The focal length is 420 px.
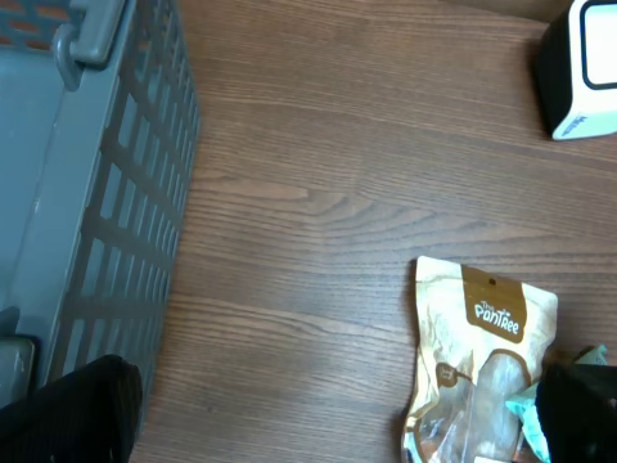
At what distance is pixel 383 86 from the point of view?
446 mm

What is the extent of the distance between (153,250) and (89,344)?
0.371ft

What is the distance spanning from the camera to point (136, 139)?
22.8 centimetres

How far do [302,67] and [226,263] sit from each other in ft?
0.728

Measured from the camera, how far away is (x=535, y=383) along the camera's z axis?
379mm

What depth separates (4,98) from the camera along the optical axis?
0.412m

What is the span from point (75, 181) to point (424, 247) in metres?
0.326

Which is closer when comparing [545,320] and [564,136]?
[545,320]

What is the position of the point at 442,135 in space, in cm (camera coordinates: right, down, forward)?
(14.4, -10.2, 43.7)

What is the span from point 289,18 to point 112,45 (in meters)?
0.329

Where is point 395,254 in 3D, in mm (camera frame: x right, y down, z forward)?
(86, 22, 410)

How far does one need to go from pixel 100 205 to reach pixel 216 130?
253mm

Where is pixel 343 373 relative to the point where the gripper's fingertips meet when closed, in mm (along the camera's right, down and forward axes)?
(28, 98, 291)

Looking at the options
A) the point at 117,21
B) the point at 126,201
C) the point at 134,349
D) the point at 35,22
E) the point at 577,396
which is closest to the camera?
the point at 577,396

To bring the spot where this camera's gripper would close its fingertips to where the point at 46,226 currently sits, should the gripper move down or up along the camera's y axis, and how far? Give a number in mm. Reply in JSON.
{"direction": "up", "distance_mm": 36}

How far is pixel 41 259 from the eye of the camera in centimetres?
15.3

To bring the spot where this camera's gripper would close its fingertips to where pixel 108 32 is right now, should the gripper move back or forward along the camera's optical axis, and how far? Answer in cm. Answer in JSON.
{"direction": "forward", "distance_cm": 7.5}

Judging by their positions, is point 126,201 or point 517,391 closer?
point 126,201

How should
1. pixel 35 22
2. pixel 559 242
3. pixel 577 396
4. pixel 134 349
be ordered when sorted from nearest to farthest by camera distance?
pixel 577 396 < pixel 134 349 < pixel 35 22 < pixel 559 242

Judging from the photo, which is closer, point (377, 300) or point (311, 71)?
point (377, 300)

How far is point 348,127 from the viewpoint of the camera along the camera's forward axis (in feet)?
1.428

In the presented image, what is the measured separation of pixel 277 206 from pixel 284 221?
0.68 inches

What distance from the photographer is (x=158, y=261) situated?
1.049 feet

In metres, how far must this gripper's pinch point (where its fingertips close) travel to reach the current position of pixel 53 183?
0.129

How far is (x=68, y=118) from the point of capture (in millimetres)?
166

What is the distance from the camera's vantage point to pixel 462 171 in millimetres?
429

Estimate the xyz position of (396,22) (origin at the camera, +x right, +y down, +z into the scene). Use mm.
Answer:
(99, -235, 462)
